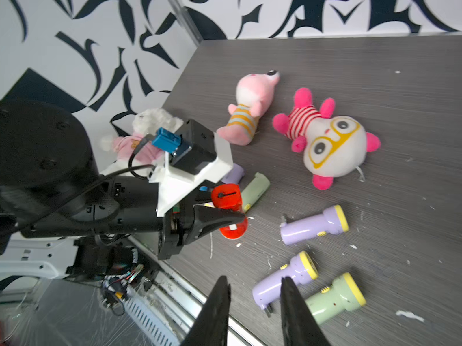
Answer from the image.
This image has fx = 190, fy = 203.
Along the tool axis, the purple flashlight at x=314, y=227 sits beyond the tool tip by 20.8 cm.
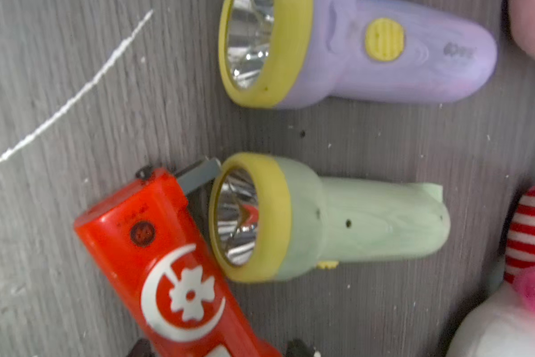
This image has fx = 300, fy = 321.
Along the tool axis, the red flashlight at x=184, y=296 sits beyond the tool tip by 0.8 cm.
